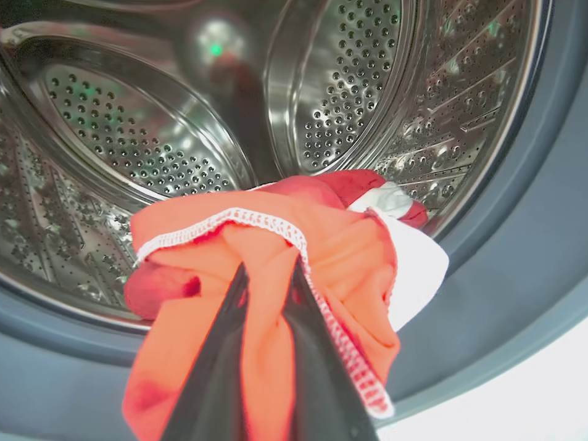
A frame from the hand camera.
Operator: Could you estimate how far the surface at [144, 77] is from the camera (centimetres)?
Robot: 35 centimetres.
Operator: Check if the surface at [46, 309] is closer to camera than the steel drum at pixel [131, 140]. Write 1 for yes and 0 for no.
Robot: 1
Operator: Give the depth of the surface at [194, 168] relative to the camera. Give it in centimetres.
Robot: 41 centimetres.
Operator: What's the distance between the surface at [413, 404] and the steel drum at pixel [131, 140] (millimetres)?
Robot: 404 millimetres.
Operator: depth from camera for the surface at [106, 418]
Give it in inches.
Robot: 7 inches.
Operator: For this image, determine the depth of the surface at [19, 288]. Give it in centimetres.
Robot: 18 centimetres.
